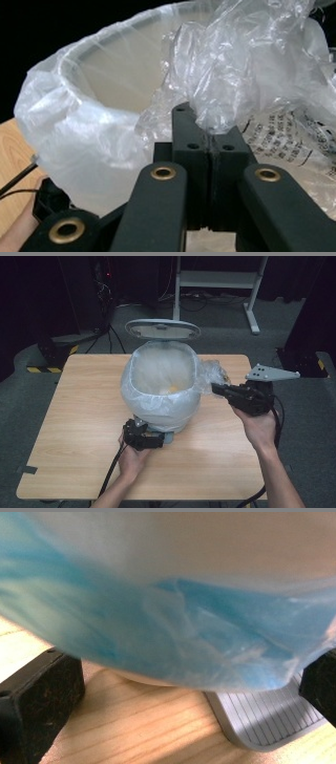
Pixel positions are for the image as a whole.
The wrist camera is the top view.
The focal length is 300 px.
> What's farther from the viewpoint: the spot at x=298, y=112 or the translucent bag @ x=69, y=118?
translucent bag @ x=69, y=118
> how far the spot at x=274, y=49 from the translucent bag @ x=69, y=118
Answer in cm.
11.9
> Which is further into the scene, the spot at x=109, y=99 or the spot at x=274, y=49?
spot at x=109, y=99
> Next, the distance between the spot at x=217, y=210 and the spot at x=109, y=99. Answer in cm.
23.7
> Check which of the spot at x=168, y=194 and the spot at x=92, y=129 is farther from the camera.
spot at x=92, y=129
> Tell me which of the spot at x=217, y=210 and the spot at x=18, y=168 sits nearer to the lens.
spot at x=217, y=210
